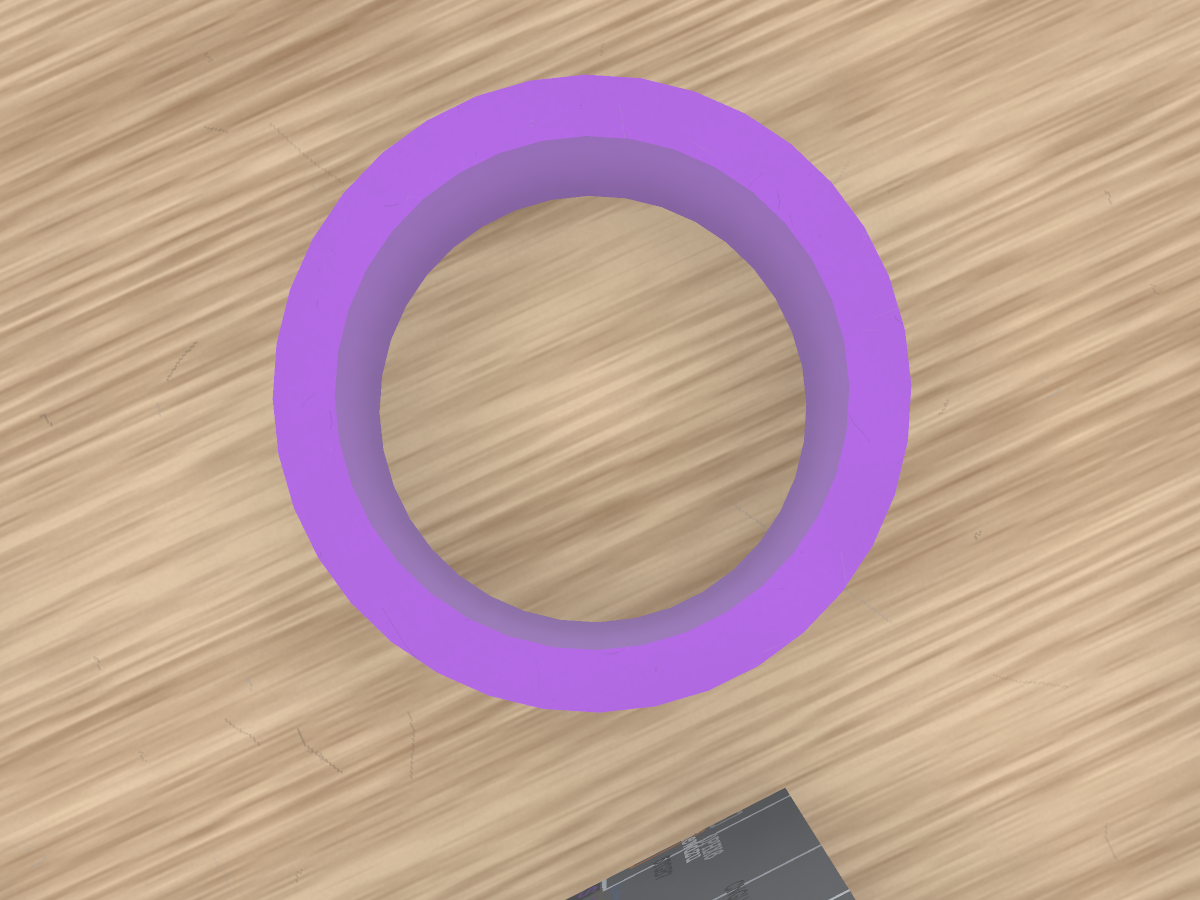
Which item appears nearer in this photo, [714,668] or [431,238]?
[714,668]

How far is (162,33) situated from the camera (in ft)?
0.927

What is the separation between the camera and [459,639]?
232mm

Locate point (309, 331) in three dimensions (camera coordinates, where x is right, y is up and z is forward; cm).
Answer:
(-4.3, 1.8, 23.3)

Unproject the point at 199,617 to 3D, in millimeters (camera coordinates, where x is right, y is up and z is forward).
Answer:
(-71, -30, 280)

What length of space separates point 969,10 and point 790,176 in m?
0.073

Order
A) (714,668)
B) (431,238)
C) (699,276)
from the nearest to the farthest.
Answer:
(714,668) < (431,238) < (699,276)

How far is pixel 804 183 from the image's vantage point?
234 mm

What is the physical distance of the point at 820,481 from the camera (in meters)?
0.246

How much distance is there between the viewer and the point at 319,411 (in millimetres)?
233

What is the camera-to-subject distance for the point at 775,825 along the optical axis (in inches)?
10.13

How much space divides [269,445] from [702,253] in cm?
8.4

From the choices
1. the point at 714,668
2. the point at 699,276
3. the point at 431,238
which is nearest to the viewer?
the point at 714,668

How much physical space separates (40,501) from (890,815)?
161 millimetres

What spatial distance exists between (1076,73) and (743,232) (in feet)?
0.235

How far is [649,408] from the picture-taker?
28.1 cm

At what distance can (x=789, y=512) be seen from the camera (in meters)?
0.267

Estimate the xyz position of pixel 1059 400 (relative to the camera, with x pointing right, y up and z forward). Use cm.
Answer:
(8.2, 0.9, 28.1)

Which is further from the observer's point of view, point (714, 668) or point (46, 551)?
point (46, 551)

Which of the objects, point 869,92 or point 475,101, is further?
point 869,92

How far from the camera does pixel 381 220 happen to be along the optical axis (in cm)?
23.4

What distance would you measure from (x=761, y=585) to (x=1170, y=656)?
0.092m

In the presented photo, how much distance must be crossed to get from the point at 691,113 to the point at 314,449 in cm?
7.5
